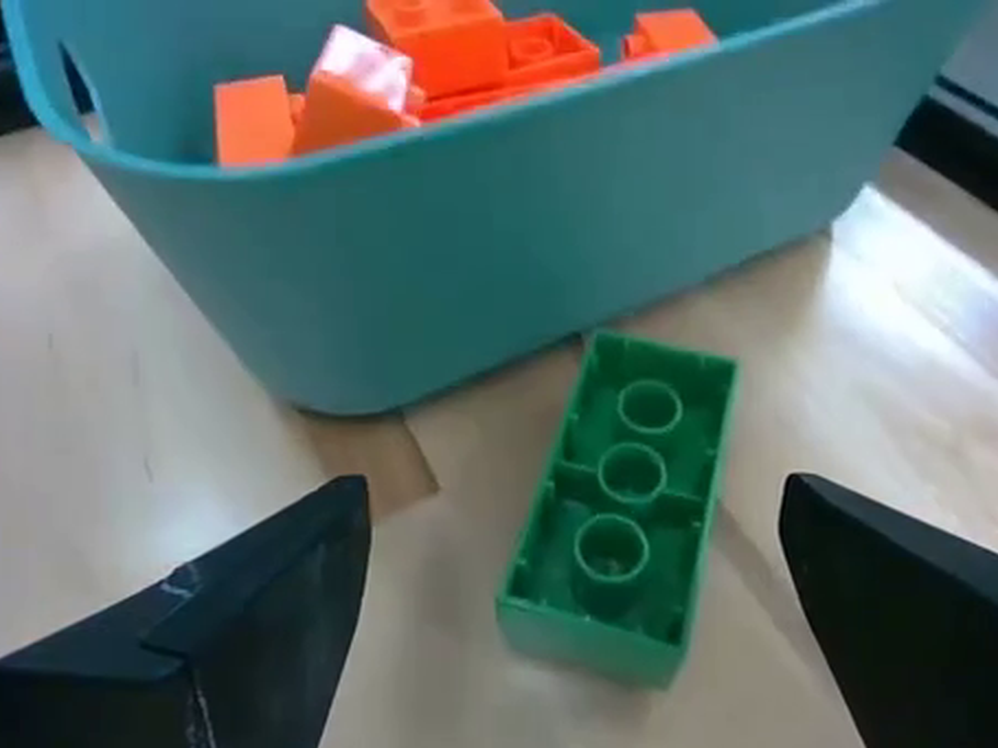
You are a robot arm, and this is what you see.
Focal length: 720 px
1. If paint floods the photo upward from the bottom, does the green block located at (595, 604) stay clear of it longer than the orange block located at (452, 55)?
No.
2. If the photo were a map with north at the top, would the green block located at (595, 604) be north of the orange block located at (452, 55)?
No.
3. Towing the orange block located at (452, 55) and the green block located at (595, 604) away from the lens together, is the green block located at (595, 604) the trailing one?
Yes.
